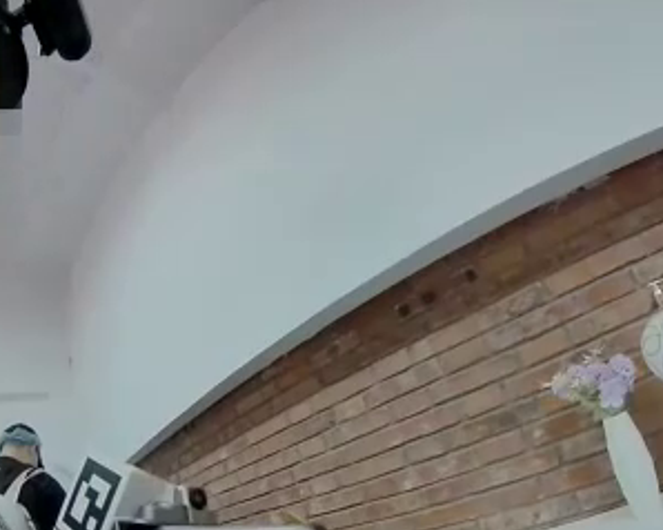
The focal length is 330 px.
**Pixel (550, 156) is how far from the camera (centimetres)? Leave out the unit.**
60.9

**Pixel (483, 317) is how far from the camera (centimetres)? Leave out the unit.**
73.2

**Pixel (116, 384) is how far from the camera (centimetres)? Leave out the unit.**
169.1

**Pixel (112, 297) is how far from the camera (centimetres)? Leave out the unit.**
190.0

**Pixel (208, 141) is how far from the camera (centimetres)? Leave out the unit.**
150.5

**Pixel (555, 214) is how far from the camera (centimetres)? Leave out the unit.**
69.6

